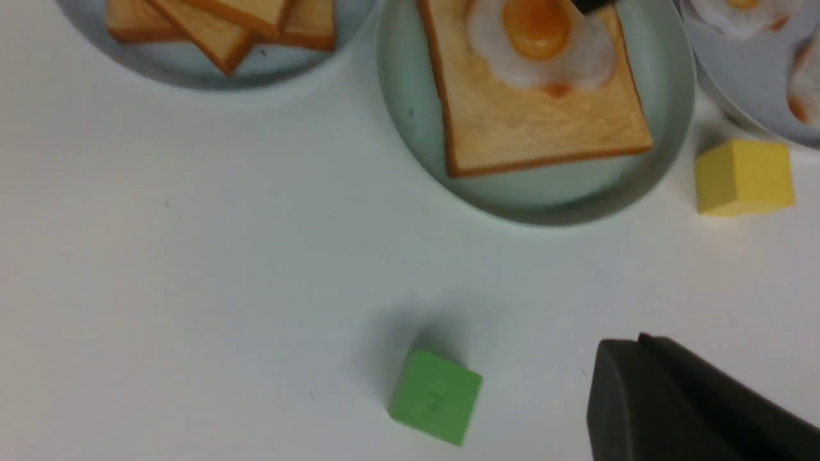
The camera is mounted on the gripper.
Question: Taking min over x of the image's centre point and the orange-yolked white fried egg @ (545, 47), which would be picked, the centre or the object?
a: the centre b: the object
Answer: a

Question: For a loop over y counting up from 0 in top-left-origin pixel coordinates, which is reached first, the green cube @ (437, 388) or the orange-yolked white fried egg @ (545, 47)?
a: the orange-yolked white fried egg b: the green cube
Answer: a

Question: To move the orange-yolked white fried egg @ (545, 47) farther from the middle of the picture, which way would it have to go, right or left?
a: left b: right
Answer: b

